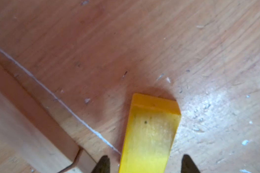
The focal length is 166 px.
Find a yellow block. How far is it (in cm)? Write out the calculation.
Pixel: (149, 142)
Edges: (124, 137), (172, 147)
Size in the image = sqrt((172 - 124)**2 + (147 - 137)**2) = 49 px
True size ~ 2.9 cm
Distance from the camera = focal length * true size / size in the image = 166 * 2.9 / 49 = 9.8 cm
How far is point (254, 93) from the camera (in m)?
0.104
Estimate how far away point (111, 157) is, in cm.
12.2
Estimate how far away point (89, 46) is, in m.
0.096
